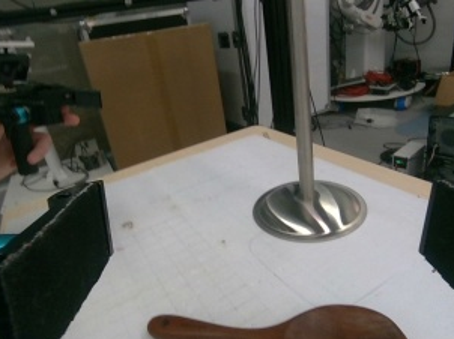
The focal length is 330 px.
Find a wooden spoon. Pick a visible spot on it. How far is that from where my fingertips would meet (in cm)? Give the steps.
Where the fingertips would meet: pixel (255, 198), depth ≈ 11.2 cm
Wooden spoon: pixel (337, 332), depth ≈ 25.3 cm
Ahead = object depth − fingertip depth = 25.3 − 11.2 = 14.1 cm
Right of the fingertips ≈ 7.5 cm
Down from the fingertips ≈ 11.3 cm
Straight-line distance = √(ahead² + right² + down²) = √(14.1² + 7.5² + 11.3²) = 19.6 cm
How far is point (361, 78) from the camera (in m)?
2.886
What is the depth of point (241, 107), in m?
2.414
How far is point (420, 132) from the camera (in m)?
2.214
